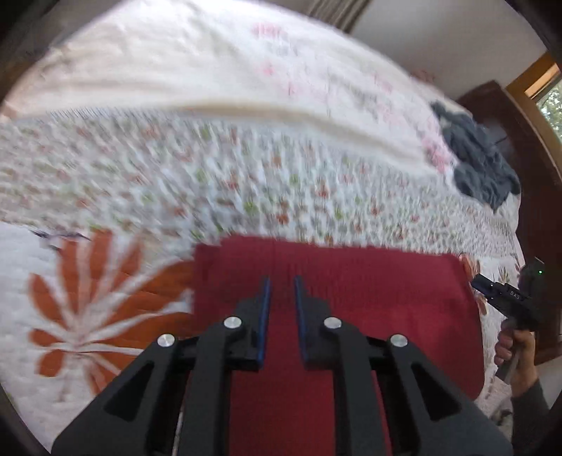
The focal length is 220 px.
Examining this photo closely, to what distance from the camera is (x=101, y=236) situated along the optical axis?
130mm

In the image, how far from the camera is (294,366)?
15.1cm

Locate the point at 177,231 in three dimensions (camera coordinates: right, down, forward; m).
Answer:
(-0.085, 0.000, 0.162)

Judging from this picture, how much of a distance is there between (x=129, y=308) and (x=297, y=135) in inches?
10.64

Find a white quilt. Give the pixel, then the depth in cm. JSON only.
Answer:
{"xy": [105, 196], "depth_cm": 14.2}

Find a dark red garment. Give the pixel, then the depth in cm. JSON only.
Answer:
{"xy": [351, 316], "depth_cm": 18.8}

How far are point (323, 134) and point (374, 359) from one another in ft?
0.982

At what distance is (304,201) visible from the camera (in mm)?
227

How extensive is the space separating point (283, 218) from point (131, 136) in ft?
0.615

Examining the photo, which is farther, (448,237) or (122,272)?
(448,237)

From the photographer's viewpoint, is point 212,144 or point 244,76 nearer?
point 212,144

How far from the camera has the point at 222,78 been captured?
0.872 ft

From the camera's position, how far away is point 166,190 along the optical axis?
171 mm

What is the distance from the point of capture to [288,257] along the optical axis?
0.191 meters

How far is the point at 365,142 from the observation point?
0.337m

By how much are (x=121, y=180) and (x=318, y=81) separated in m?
0.411

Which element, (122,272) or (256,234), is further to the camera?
(256,234)

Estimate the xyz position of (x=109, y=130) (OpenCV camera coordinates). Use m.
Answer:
(-0.191, -0.113, 0.162)

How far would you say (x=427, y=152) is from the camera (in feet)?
1.460
